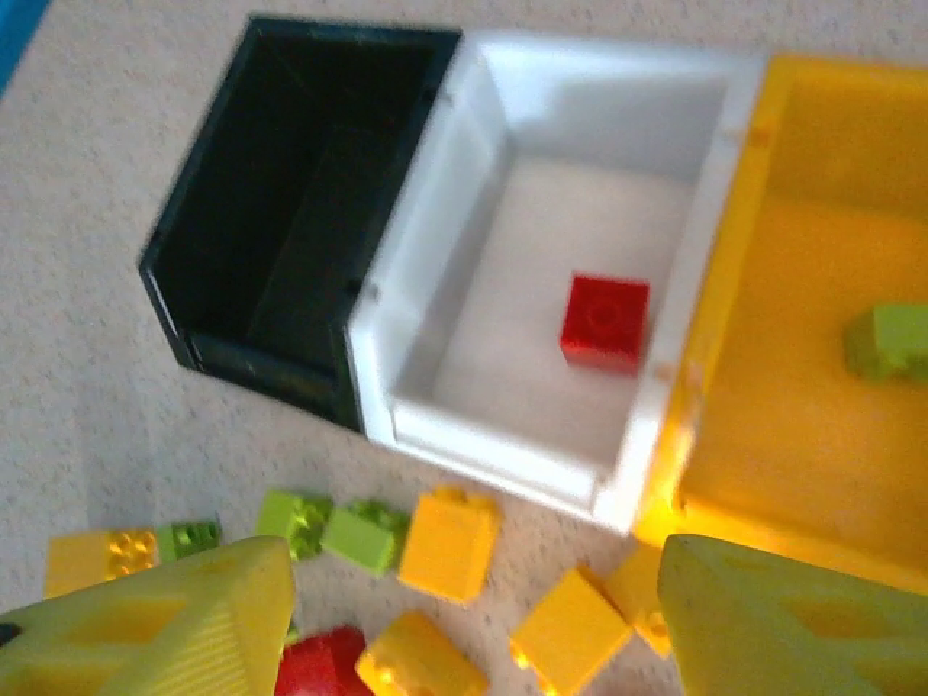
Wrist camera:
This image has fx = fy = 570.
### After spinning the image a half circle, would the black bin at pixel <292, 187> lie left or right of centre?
Right.

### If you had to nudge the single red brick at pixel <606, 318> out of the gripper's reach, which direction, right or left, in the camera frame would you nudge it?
Right.

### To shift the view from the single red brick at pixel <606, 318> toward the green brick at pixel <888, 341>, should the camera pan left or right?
Right.

